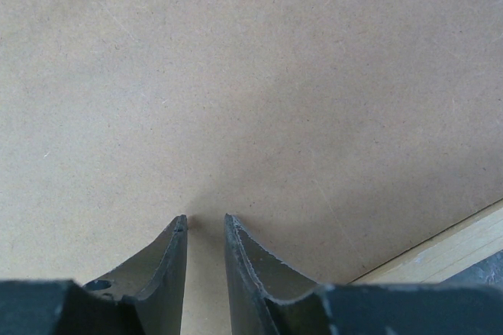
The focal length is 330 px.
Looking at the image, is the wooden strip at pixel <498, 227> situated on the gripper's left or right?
I'm going with right.
